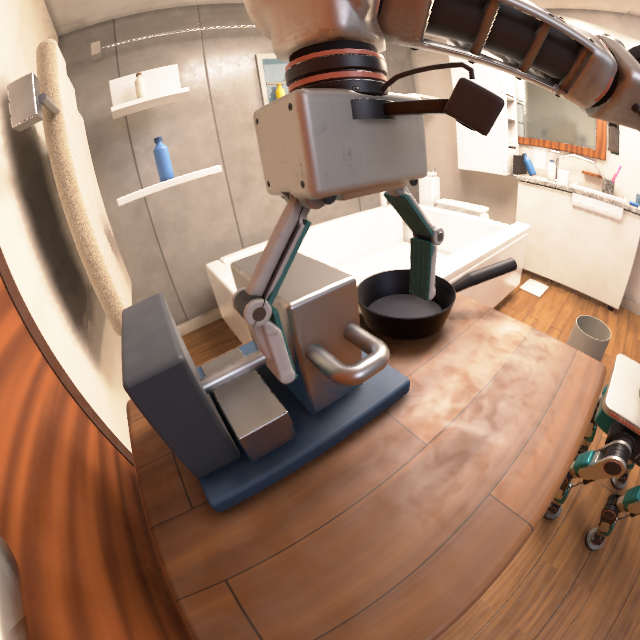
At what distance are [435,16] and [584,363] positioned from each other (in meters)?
0.42

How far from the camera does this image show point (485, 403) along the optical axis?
282 millimetres

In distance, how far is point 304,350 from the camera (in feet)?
0.78

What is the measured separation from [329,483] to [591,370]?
0.37m

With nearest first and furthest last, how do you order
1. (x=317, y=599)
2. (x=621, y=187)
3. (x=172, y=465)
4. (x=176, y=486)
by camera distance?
1. (x=317, y=599)
2. (x=176, y=486)
3. (x=172, y=465)
4. (x=621, y=187)

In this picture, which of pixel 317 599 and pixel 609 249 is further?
pixel 609 249

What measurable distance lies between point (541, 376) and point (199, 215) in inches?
83.19

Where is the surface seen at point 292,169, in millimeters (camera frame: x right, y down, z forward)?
(-15, -80, 143)

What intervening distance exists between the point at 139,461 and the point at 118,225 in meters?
1.89

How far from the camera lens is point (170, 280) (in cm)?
194.7

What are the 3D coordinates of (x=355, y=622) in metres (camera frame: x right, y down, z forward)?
(0.026, 0.218, 0.132)

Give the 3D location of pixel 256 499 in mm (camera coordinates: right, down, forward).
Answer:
(-58, 164, 232)

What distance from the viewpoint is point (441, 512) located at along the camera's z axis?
197 millimetres

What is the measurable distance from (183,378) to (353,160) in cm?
17.3

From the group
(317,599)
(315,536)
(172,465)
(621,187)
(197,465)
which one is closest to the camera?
(317,599)

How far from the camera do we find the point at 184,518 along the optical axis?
21.5 cm

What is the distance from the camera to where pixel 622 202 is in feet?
3.84

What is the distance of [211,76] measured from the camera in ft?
4.78

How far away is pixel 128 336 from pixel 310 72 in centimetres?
23.2

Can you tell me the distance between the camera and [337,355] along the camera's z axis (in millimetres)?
264

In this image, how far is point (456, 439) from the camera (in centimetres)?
25.5

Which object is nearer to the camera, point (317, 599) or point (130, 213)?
point (317, 599)

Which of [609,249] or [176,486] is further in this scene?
[609,249]
